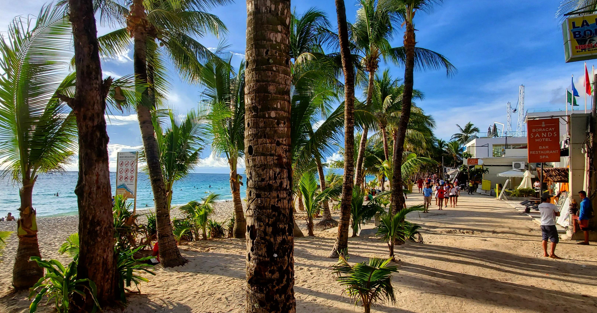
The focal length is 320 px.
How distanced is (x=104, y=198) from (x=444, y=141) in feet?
192

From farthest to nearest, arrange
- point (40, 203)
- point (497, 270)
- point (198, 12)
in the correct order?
point (40, 203) > point (198, 12) > point (497, 270)

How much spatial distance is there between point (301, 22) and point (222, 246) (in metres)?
8.82

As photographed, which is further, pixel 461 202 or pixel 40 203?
pixel 40 203

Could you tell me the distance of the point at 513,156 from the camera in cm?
3448

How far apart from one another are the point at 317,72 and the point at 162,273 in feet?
20.1

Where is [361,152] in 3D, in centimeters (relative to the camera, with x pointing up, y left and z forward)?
(13, -220, 1112)

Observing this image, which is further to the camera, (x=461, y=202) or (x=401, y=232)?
(x=461, y=202)

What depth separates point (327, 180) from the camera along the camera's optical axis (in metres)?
18.4

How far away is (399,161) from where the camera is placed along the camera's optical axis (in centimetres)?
857

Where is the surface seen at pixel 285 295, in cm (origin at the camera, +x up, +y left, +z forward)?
(-94, 9, 214)

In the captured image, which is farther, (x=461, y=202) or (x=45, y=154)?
(x=461, y=202)

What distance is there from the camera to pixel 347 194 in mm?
7059

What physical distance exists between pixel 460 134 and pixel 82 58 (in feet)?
212

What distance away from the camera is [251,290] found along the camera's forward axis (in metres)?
2.14

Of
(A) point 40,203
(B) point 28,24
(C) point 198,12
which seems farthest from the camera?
(A) point 40,203

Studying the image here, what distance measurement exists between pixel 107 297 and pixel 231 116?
208 inches

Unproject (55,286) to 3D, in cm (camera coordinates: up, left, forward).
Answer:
(-171, 319, 420)

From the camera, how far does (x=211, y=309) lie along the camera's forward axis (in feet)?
15.2

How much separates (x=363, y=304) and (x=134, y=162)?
6.66 m

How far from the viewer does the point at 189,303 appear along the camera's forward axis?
4873 mm

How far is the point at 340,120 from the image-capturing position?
30.7 feet

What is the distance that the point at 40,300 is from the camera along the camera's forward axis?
4.46 m
